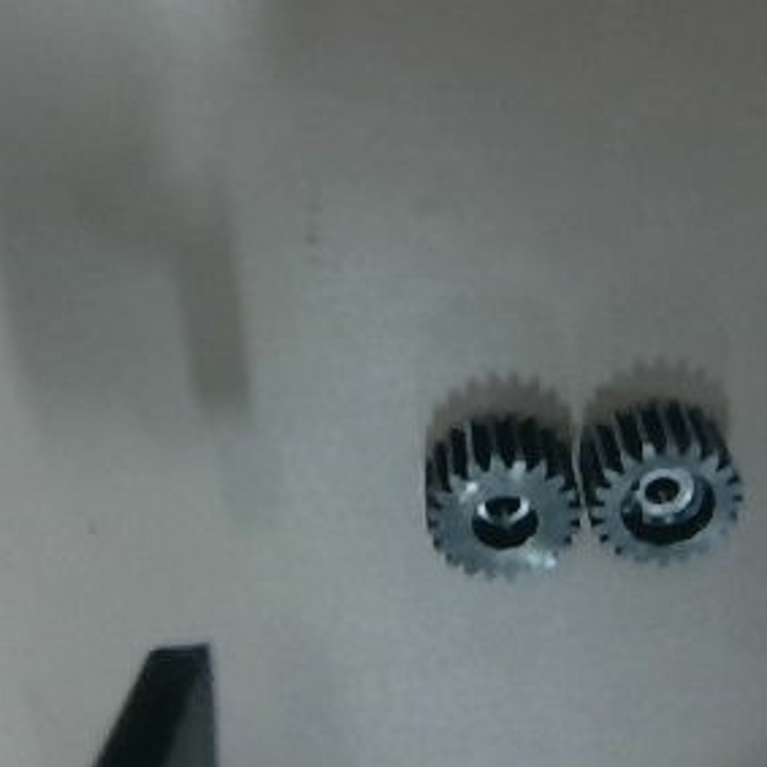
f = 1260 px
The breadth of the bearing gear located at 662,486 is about 2 centimeters.
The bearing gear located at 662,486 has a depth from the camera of 18 centimeters.
